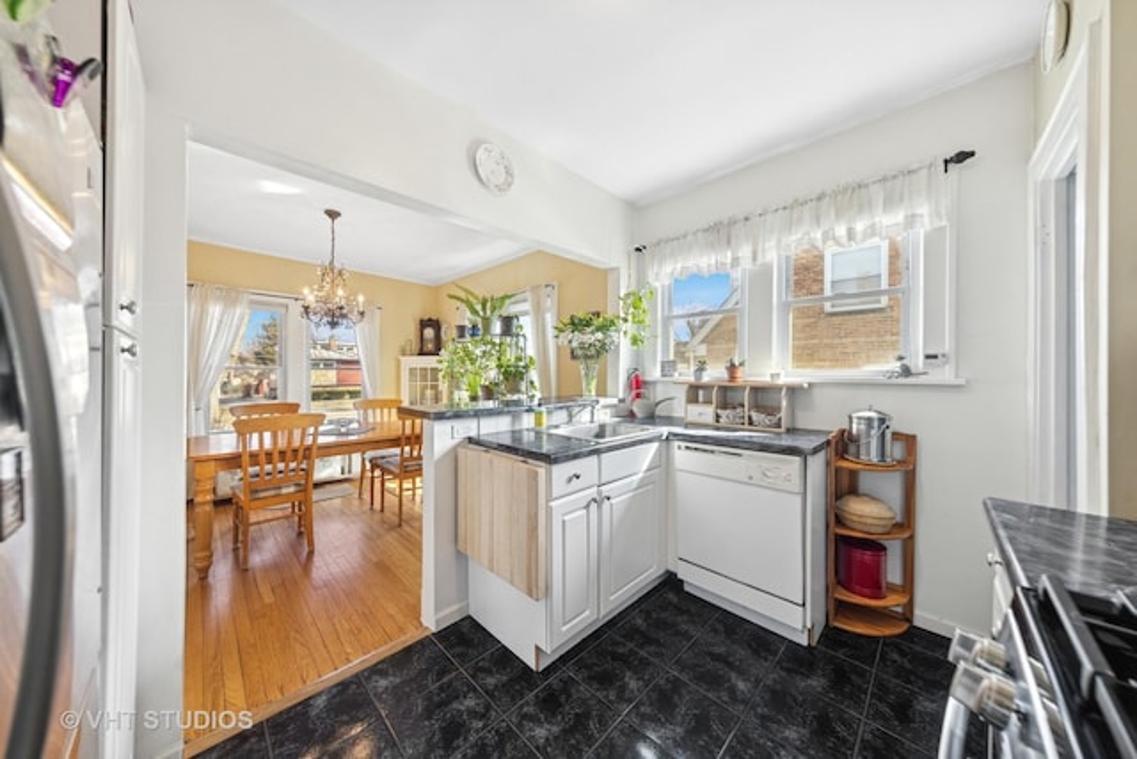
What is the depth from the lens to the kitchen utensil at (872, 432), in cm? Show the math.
Edges: (869, 408), (869, 462)
Actual size across the view ≈ 25.9 cm
Apparent size = 462 − 408 = 54 px
Focal length ≈ 390 px
Depth = focal length × actual size / apparent size = 390 × 25.9 / 54 = 187.1 cm
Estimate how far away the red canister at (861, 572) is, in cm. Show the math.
Edges: (861, 538), (861, 597)
Actual size across the view ≈ 28.2 cm
Apparent size = 597 − 538 = 59 px
Depth = focal length × actual size / apparent size = 390 × 28.2 / 59 = 186.4 cm
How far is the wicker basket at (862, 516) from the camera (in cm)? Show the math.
Edges: (835, 503), (896, 522)
Actual size across the view ≈ 30.2 cm
Apparent size = √((896 − 835)² + (522 − 503)²) = 64 px
Depth = focal length × actual size / apparent size = 390 × 30.2 / 64 = 184.0 cm
